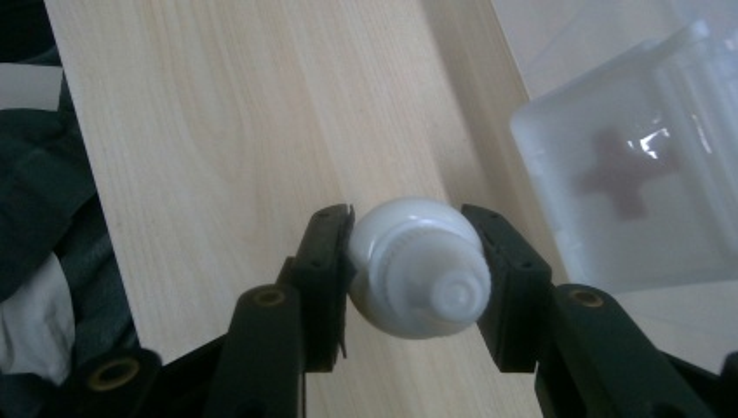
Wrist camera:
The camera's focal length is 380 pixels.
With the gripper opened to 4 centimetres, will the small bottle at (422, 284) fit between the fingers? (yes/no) Yes.
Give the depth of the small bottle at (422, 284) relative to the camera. Approx. 6.9 centimetres.
